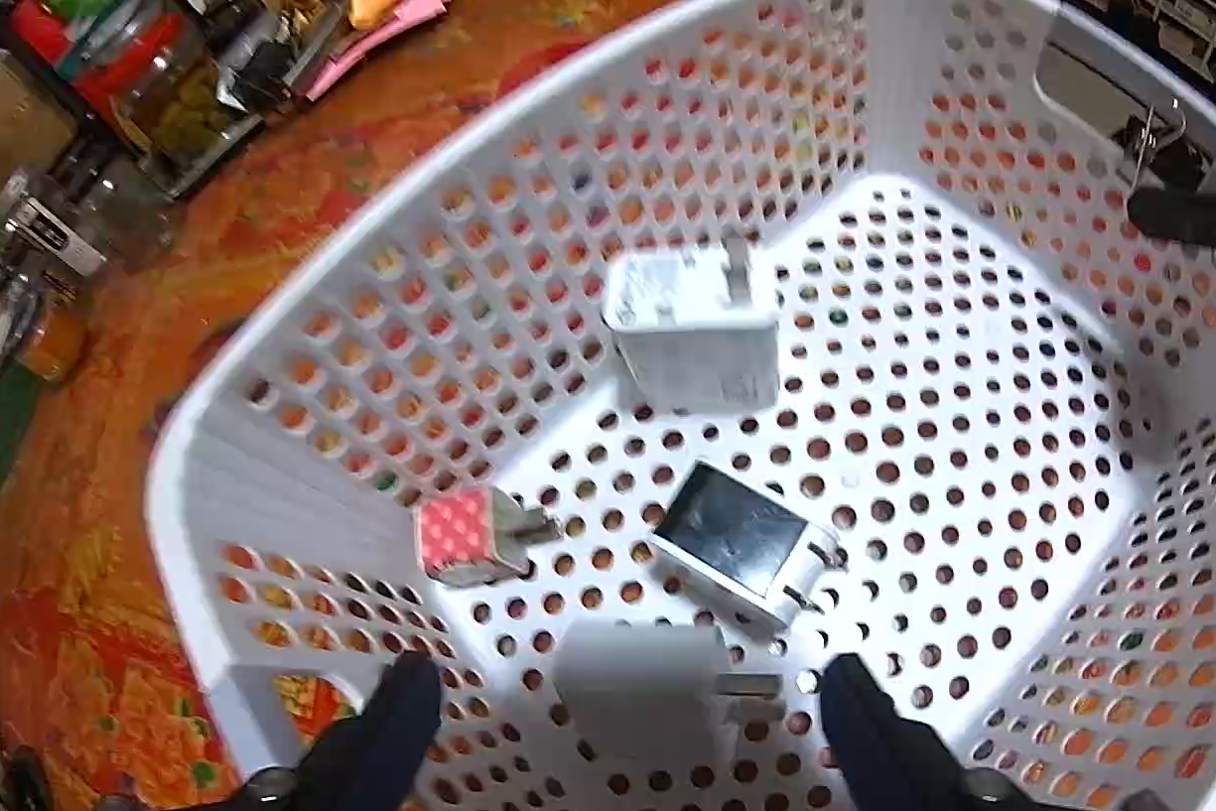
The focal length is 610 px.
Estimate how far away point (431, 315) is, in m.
0.159
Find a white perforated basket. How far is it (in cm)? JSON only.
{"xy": [847, 3], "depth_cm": 15.2}
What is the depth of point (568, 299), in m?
0.190
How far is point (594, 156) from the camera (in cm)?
15.6
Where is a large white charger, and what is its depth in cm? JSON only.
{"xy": [693, 336], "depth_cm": 17.1}
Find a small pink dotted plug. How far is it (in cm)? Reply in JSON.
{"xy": [465, 539], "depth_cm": 19.1}
